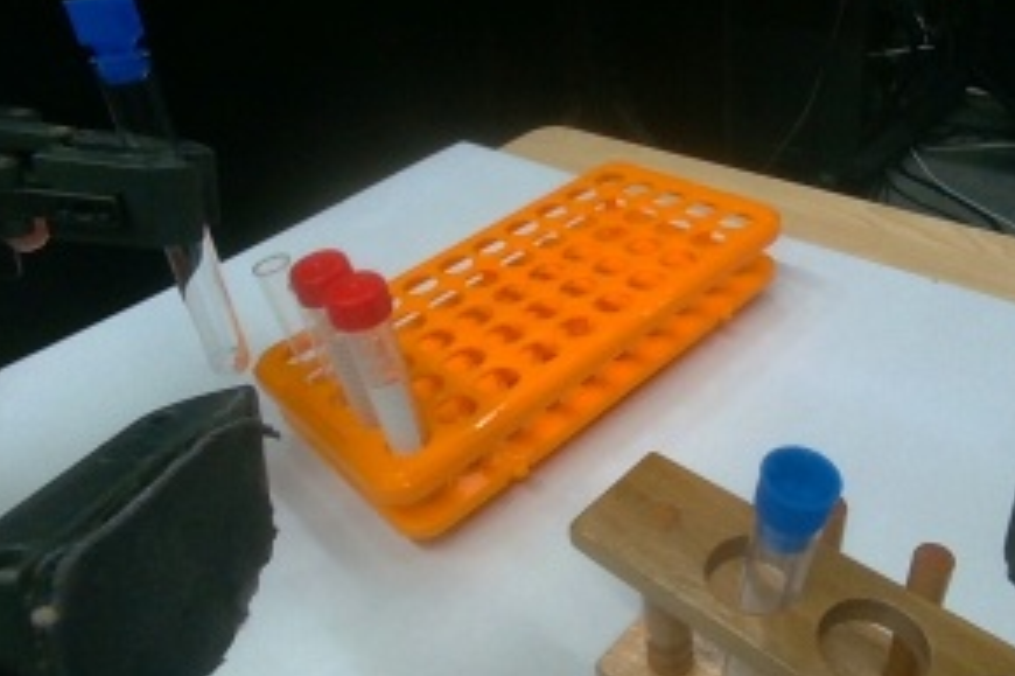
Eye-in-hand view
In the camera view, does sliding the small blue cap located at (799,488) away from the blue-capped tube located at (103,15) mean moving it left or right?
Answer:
right
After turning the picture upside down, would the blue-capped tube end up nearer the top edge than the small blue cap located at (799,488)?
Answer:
no
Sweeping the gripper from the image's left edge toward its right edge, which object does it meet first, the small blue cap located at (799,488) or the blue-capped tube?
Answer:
the blue-capped tube
